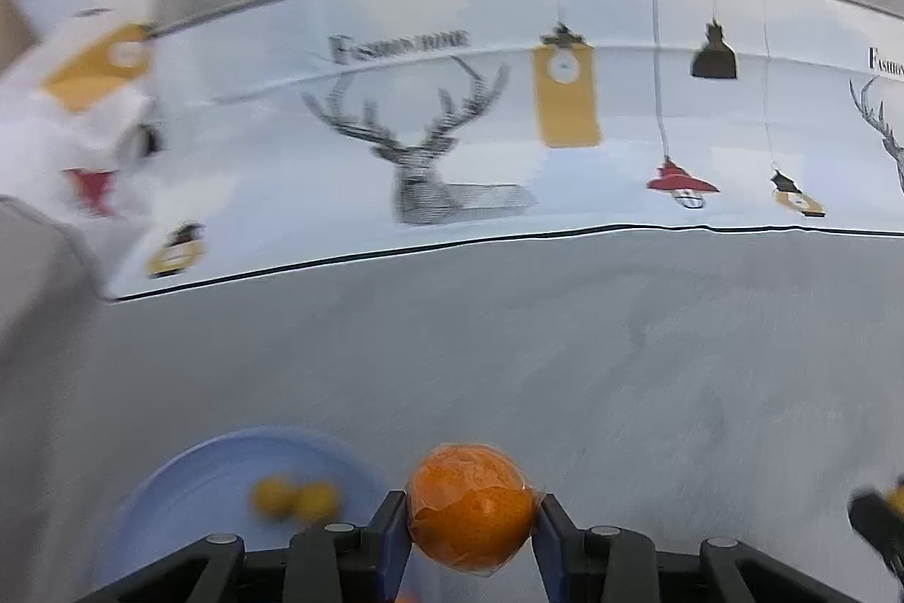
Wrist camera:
**Question:** Judging sizes from this photo as if everything were the same distance away, would you underestimate or overestimate the size of the yellow fruit located at column 315, row 500 relative to the orange located at column 472, row 504?
**Answer:** underestimate

**Question:** With only the camera's flash lighting them and equally reflective surfaces, which should I tell someone will look dimmer, the orange located at column 472, row 504 or the yellow fruit located at column 315, row 500?
**Answer:** the yellow fruit

**Question:** Counting the orange located at column 472, row 504 and the yellow fruit located at column 315, row 500, how many lie further right in the image than the yellow fruit located at column 315, row 500: none or one?
**Answer:** one

**Question:** Which way in the image should the yellow fruit located at column 315, row 500 be dragged so it ends up nearer the orange located at column 472, row 504, right or left?
**Answer:** right

